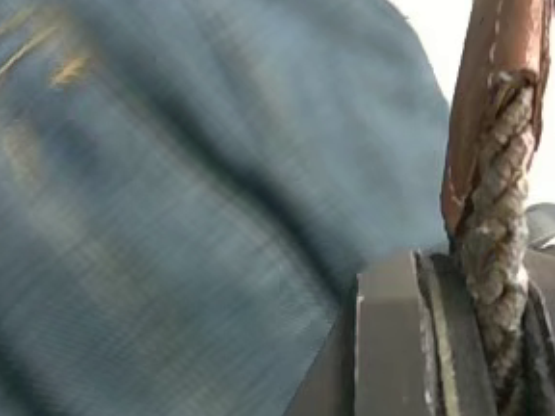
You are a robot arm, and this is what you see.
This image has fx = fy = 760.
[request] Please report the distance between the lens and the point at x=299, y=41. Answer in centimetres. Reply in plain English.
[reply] Looks like 25.4 centimetres.
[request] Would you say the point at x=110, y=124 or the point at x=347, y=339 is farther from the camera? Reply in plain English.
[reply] The point at x=110, y=124.
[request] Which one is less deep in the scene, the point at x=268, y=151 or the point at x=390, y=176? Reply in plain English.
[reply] That's the point at x=268, y=151.
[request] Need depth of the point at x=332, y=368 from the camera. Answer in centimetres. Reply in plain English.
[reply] Roughly 6.7 centimetres.
